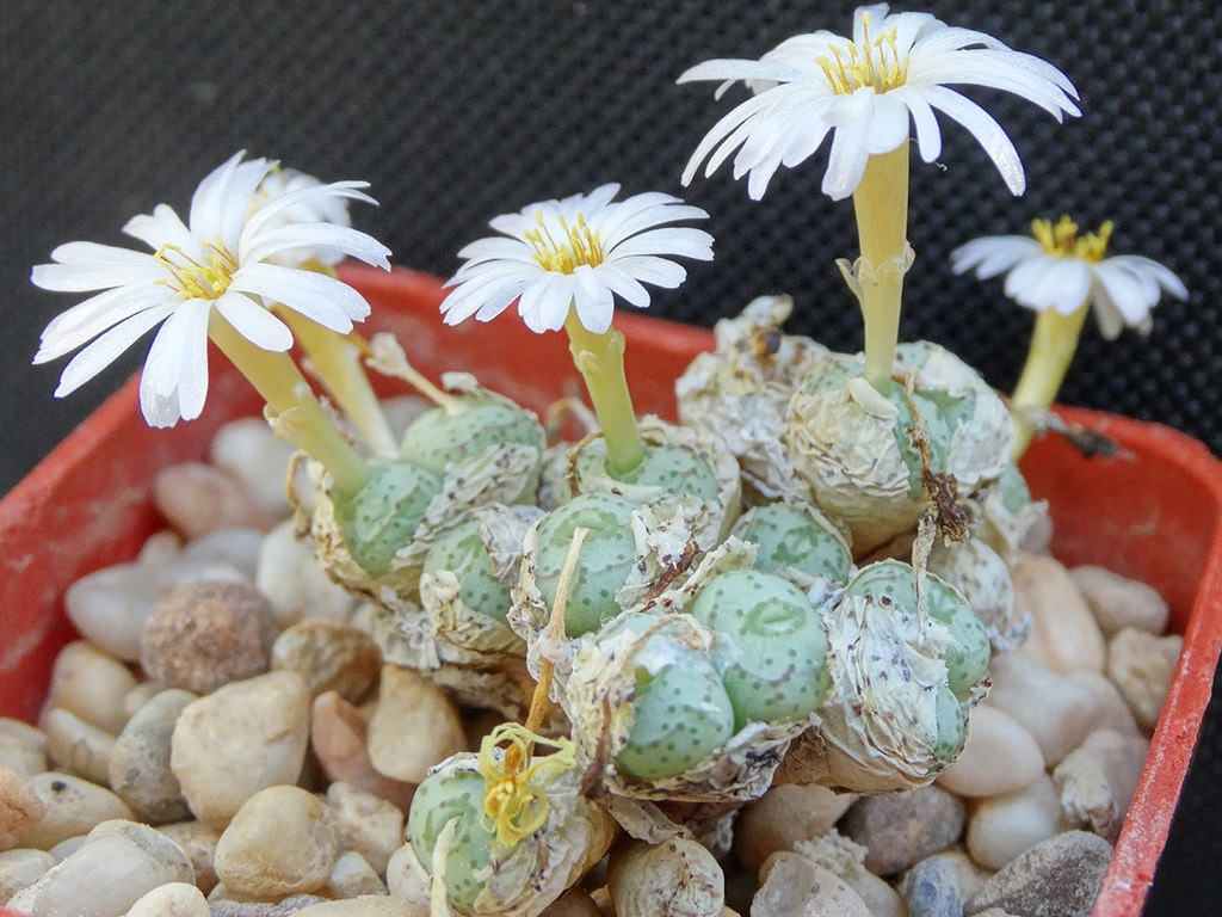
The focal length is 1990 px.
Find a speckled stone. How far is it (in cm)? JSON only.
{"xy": [905, 826], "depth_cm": 11.3}
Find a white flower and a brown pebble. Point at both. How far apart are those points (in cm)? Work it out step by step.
White flower: at (202, 285), depth ≈ 10.5 cm
Brown pebble: at (208, 635), depth ≈ 12.2 cm
Gap in the image plane ≈ 2.0 cm
Depth gap = 12.2 - 10.5 = 1.7 cm
Distance = sqrt(gap in the image plane^2 + depth gap^2) = sqrt(2.0^2 + 1.7^2) = 2.6 cm
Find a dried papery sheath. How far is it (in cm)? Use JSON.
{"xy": [896, 682], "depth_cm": 9.5}
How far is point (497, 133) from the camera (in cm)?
15.1
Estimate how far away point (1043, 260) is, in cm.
12.7
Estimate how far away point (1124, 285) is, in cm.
12.4
